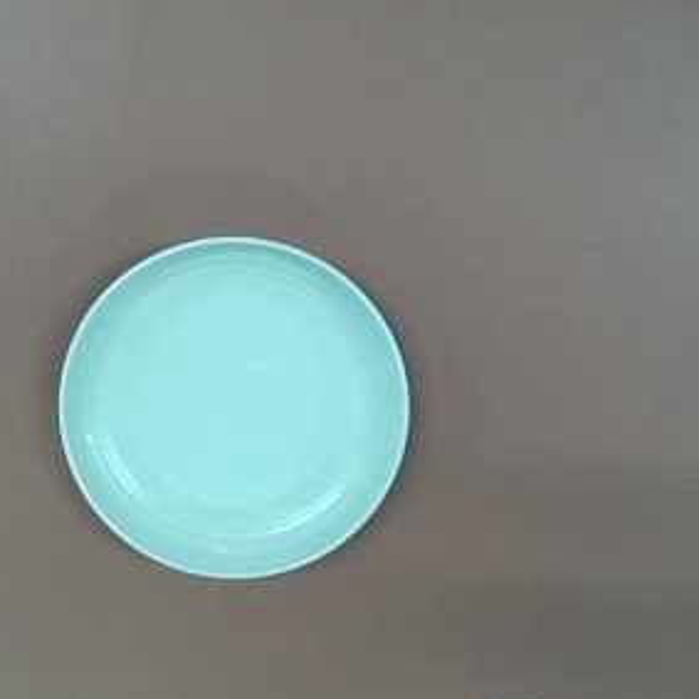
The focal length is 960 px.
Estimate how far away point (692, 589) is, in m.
0.583
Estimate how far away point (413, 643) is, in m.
0.591
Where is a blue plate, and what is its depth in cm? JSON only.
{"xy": [235, 389], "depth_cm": 55.9}
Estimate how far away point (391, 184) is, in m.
0.542
